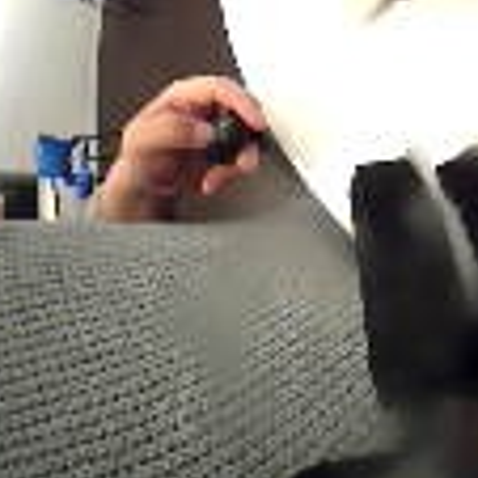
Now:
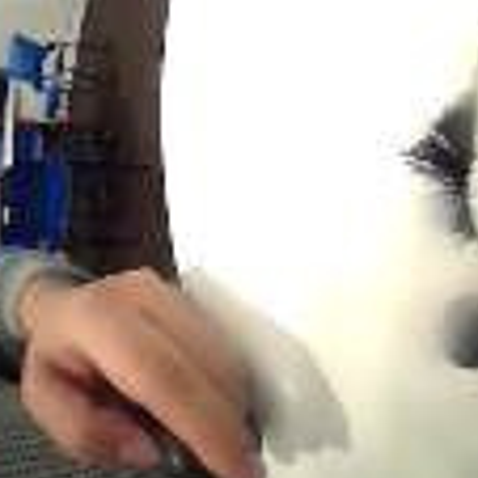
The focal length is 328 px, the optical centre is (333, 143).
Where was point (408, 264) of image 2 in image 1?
[359, 9]
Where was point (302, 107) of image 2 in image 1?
out of view
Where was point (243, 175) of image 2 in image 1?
[278, 28]
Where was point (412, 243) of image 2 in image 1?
[358, 0]
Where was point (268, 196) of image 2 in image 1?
[293, 28]
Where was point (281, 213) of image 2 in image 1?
[301, 30]
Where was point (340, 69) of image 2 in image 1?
out of view
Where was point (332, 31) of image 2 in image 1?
out of view
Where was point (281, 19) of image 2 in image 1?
out of view
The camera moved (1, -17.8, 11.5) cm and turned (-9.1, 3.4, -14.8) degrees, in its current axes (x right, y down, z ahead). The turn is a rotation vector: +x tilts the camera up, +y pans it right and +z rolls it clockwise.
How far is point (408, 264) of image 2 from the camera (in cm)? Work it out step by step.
Match in image 1: (359, 9)
Lens distortion: too large to triangulate
Depth ~ 11.1 cm
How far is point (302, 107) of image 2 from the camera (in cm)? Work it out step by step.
Match in image 1: out of view, so can't triangulate
Depth ~ 14.0 cm
